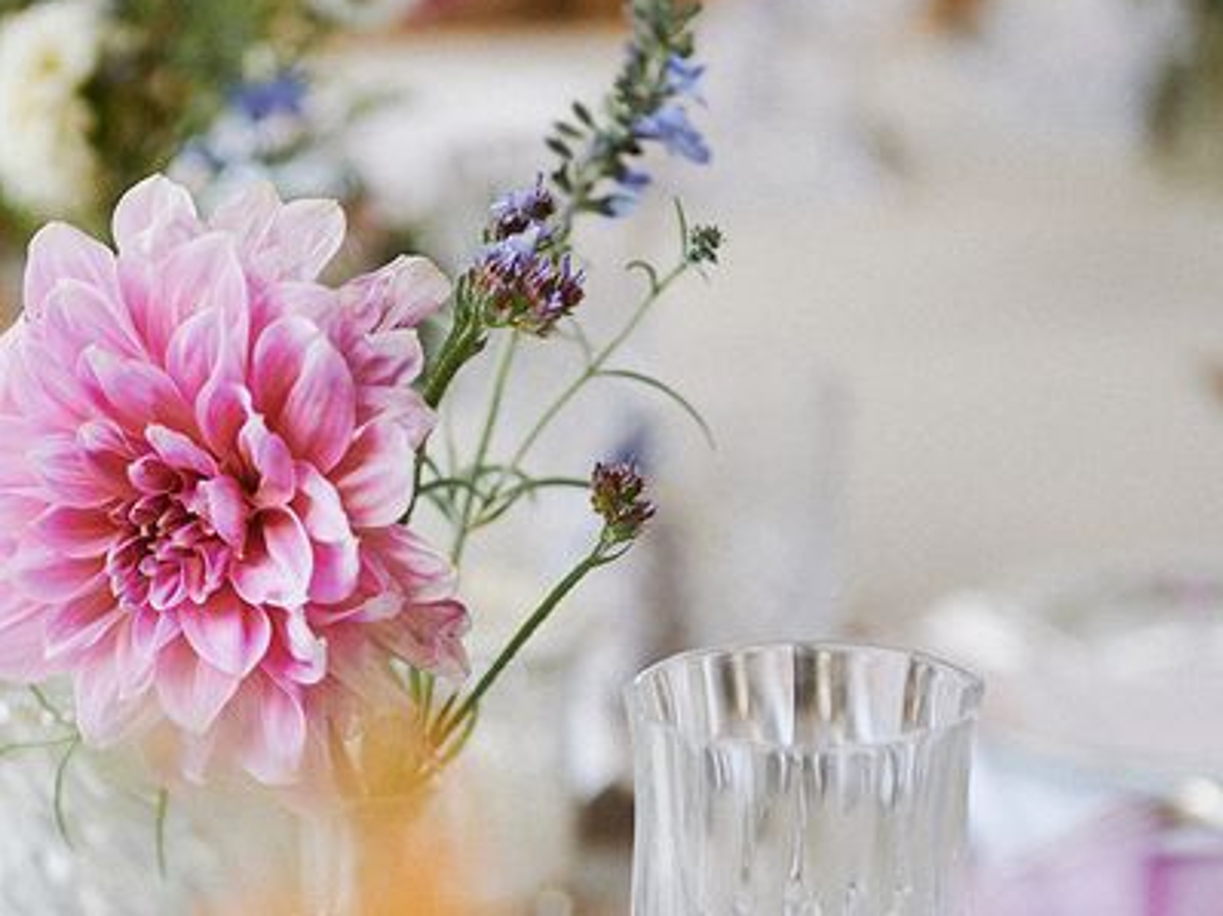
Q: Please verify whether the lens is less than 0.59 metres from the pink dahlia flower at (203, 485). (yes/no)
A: no
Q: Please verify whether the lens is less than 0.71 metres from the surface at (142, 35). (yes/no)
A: no
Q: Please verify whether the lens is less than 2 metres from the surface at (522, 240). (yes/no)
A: yes
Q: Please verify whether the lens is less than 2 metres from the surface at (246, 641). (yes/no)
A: yes
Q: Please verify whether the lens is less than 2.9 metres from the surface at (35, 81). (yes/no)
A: yes
